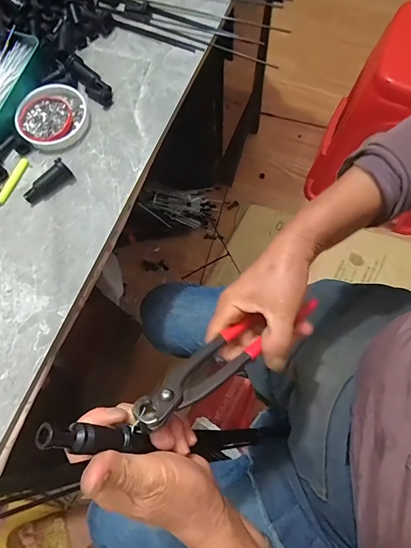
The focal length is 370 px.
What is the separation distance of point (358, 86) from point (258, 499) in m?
1.283

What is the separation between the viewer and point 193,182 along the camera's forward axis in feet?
4.594

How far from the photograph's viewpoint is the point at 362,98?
36.36 inches

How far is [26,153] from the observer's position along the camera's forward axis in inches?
18.46

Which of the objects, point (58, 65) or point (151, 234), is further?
point (151, 234)

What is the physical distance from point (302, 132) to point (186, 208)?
608mm

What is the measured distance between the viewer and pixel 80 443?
221 mm

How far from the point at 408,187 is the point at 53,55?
475mm

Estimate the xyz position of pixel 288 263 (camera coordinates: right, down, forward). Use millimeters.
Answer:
(72, -9, 319)

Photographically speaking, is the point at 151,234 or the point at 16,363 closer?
the point at 16,363

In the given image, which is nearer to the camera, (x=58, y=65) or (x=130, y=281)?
(x=58, y=65)

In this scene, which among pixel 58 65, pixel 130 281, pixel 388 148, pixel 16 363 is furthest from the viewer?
pixel 130 281

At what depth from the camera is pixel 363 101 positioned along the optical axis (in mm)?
931

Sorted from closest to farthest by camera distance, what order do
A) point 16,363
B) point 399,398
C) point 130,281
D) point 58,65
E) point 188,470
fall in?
point 188,470, point 399,398, point 16,363, point 58,65, point 130,281

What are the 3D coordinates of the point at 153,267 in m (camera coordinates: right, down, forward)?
(-0.181, -0.024, 1.282)

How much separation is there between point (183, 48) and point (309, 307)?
404 millimetres

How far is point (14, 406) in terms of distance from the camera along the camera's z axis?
374mm

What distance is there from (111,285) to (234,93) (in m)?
1.038

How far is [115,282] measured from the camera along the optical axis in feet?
3.456

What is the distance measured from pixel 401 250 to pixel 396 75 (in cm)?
56.5

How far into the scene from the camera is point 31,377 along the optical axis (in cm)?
38.4

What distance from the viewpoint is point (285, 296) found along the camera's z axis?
309 millimetres

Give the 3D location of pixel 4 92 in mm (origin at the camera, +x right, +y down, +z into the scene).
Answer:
(-256, -231, 471)
